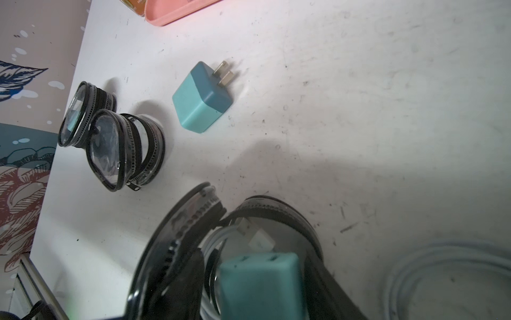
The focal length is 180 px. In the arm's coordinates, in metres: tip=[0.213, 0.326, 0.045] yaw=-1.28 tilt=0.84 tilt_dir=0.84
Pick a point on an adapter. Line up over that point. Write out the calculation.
Adapter: pixel (260, 285)
Spot straight below the gripper: (254, 260)
Gap right in the picture ≈ 0.009 m
Gap up in the picture ≈ -0.006 m
Picture right, in the arm's axes = (cos(yaw), sin(yaw)) = (cos(-1.28), sin(-1.28)) = (0.287, -0.958)
Picture up, in the arm's axes = (-sin(yaw), cos(yaw)) = (0.958, 0.287)
Move = gap right · picture right + gap up · picture up = 0.009 · (0.287, -0.958) + (-0.006) · (0.958, 0.287) = (-0.003, -0.010) m
Goal = tip + move = (0.213, 0.326) + (-0.003, -0.010) = (0.210, 0.316) m
Length of the move = √((-0.003)² + (-0.010)²) = 0.010 m
Lined up before moving (within 0.02 m)? 0.010 < 0.02, so yes
